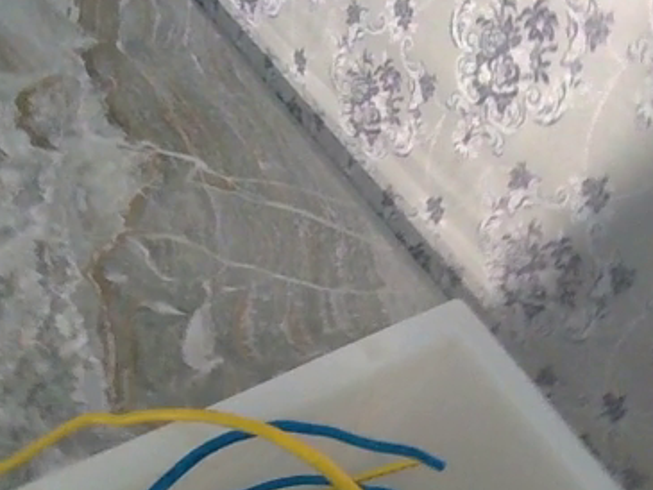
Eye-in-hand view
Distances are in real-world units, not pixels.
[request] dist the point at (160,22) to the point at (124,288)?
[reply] approx. 0.187 metres
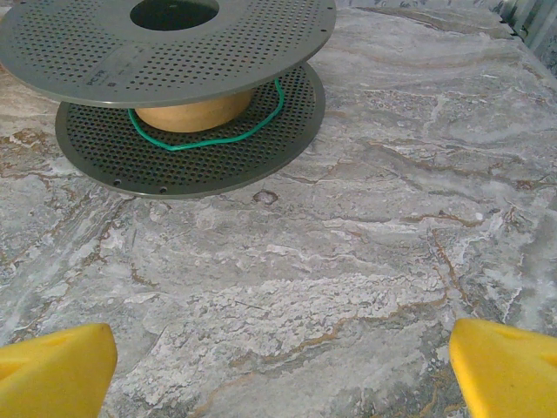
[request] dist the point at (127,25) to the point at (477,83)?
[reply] approx. 0.264 metres
